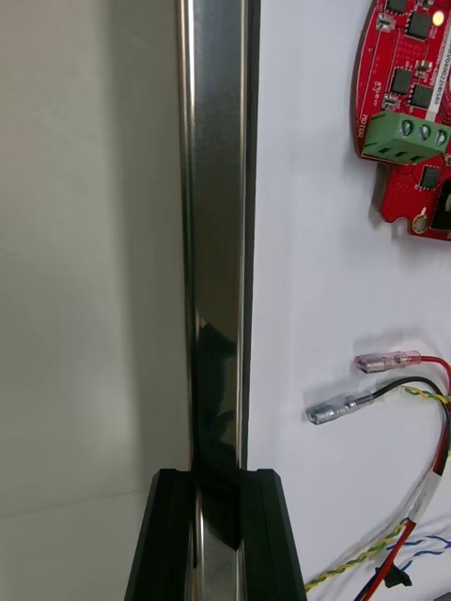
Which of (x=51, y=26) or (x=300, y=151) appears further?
(x=300, y=151)

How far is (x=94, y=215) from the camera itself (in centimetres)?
11.6

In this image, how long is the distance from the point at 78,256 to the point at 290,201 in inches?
2.99

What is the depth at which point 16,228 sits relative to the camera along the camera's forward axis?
11.0 centimetres

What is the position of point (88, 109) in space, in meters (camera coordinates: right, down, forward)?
(-0.037, -0.055, 0.107)

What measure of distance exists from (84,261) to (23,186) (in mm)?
28

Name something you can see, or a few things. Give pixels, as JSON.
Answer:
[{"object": "black cable", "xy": [338, 409]}, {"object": "red cable", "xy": [390, 362]}]

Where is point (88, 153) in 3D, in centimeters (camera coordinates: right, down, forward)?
(-3.9, -4.4, 11.0)

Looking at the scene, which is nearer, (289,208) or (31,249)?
(31,249)

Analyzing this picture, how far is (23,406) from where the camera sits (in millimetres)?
128

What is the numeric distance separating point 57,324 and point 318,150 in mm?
108

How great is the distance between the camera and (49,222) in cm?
11.3

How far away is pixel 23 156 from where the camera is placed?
0.105 m

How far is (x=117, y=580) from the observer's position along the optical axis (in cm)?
16.4

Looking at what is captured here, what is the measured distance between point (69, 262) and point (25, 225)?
1.6 centimetres

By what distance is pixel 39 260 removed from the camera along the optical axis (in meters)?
0.115

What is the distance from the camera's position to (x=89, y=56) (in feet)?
0.337
